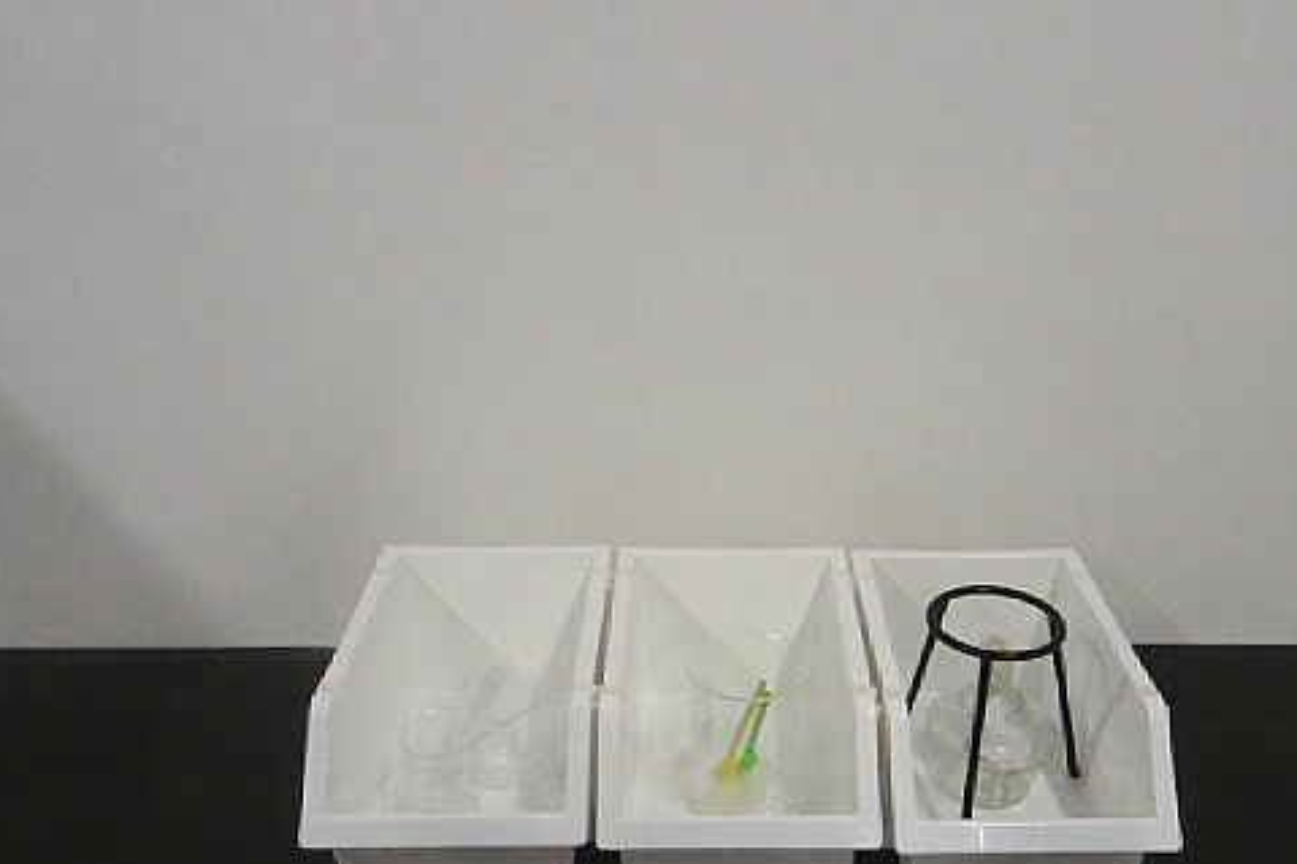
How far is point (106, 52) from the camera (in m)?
0.831
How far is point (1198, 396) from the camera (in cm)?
93.1
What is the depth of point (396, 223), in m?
0.873
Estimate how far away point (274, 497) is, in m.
0.954
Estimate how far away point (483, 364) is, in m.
0.908
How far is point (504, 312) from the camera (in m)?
0.893
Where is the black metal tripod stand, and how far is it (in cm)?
(935, 618), 89.7 cm
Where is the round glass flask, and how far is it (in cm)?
(1008, 773), 83.7 cm
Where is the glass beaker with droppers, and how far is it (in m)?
(740, 694), 0.922 m
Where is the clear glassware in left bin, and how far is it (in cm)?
(453, 754), 85.7 cm
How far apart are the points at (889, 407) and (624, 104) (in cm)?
27.0
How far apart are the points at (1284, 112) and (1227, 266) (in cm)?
10.2
